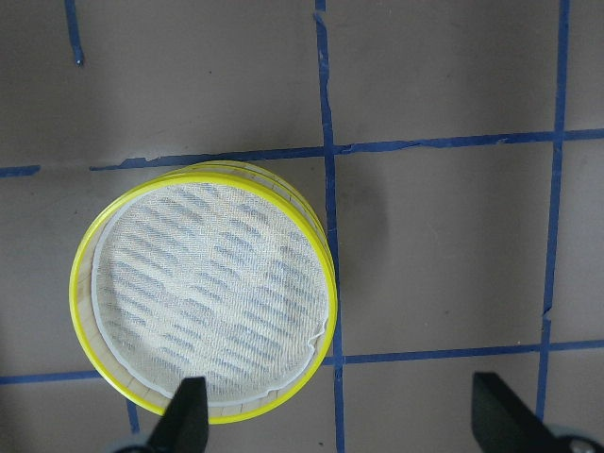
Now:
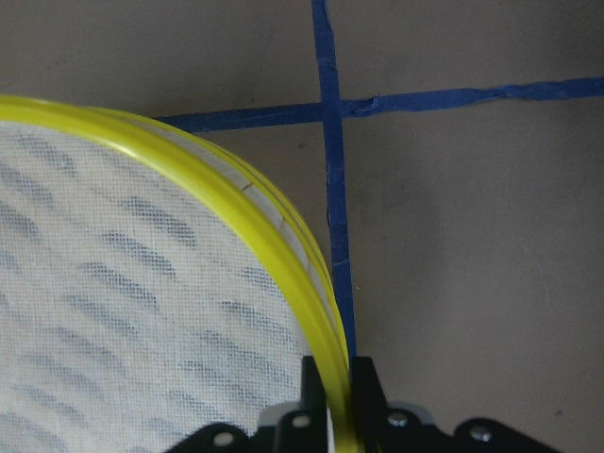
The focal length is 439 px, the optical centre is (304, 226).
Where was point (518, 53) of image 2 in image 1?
[426, 123]
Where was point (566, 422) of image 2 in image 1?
[450, 317]
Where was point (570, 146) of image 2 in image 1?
[452, 171]
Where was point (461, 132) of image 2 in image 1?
[395, 163]
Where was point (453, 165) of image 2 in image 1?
[391, 180]
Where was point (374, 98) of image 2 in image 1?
[351, 145]
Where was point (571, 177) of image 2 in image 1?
[453, 188]
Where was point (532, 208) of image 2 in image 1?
[432, 203]
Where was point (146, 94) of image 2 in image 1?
[233, 140]
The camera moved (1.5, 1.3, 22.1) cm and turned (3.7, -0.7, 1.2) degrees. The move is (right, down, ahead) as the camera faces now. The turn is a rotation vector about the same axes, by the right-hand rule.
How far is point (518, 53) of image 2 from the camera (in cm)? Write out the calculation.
In image 1: (426, 123)
Lens distortion: small
Corrected for the turn = (426, 123) rotated by (-3.7, 0.7, -1.2) degrees = (428, 150)
Parallax in y = 150 - 53 = 97 px
Pixels from centre = 150 - 226 = -76 px
Depth = (focal length · move down - pixels from centre · move ahead) / parallax = (439 · 1.3 - (-76) · 22.1) / 97 = (570.7 - (-1679.6)) / 97 = 2250.3 / 97 = 23.2 cm
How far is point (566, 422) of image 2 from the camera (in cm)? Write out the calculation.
In image 1: (450, 317)
Lens distortion: small
Corrected for the turn = (450, 317) rotated by (-3.7, 0.7, -1.2) degrees = (461, 344)
Parallax in x = 461 - 566 = -105 px
Pixels from centre = 461 - 304 = 157 px
Depth = (focal length · move right - pixels from centre · move ahead) / parallax = (439 · 1.5 - 157 · 22.1) / (-105) = (658.5 - 3469.7) / (-105) = -2811.2 / (-105) = 26.8 cm
